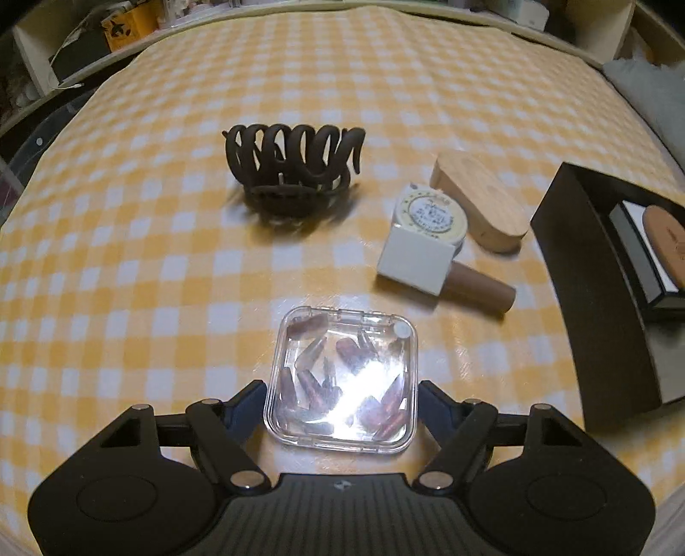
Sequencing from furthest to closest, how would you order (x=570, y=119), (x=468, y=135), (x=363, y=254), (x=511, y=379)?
1. (x=570, y=119)
2. (x=468, y=135)
3. (x=363, y=254)
4. (x=511, y=379)

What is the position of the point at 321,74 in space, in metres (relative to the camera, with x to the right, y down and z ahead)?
(-0.022, -0.268, 0.288)

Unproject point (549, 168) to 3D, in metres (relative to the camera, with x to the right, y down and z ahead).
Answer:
(0.212, -0.146, 0.250)

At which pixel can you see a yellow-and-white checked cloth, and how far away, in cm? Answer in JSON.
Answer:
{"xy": [180, 240], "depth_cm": 20.0}

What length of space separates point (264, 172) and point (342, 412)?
0.471 feet

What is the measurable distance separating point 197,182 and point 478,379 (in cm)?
24.4

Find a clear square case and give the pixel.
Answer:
(342, 377)

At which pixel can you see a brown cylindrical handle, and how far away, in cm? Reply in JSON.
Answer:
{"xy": [481, 288], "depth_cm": 17.4}

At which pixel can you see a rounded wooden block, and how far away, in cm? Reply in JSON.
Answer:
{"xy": [479, 201], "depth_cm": 20.1}

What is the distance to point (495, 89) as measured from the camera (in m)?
0.303

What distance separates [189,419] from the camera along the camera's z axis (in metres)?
0.087

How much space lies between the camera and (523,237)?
0.711ft

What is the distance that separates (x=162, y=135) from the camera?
0.243 meters

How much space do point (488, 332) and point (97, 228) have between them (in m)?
0.304

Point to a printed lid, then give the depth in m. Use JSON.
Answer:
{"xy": [432, 214], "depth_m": 0.201}

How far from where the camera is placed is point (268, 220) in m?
0.209

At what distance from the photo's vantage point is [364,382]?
0.144 metres

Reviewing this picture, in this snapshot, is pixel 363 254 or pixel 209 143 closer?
pixel 363 254

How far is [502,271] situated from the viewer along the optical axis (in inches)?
7.98

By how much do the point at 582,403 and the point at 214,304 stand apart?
0.797 feet

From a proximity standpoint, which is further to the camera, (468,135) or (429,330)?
(468,135)

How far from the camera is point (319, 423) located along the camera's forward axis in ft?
0.450
